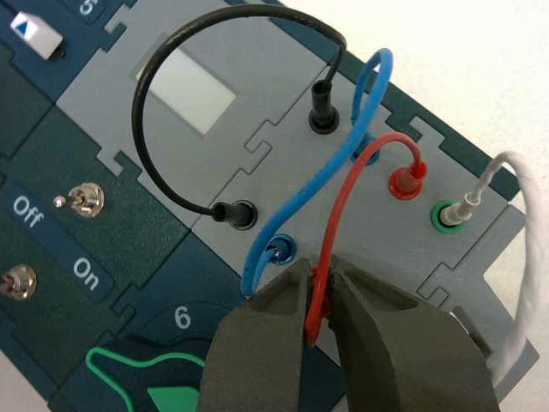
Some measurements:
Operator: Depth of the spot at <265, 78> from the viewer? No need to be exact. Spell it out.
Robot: seventeen centimetres
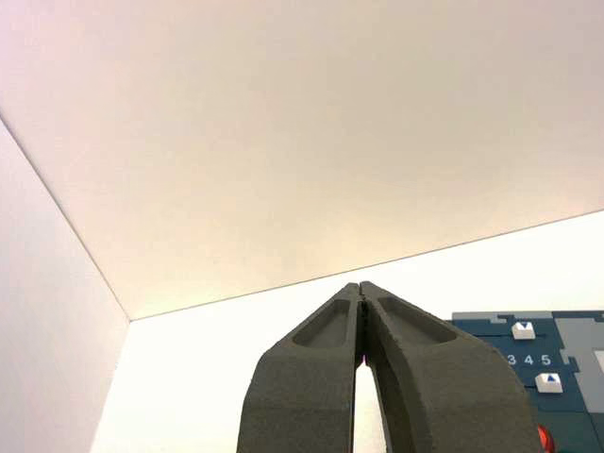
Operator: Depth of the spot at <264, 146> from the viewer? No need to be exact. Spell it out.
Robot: fifty-one centimetres
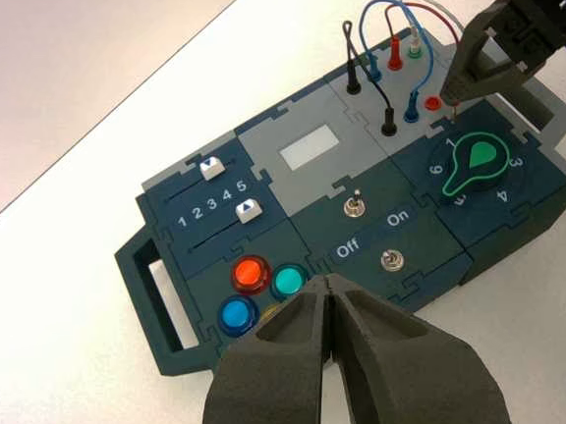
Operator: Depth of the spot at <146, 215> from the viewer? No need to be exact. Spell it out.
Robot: thirty-eight centimetres
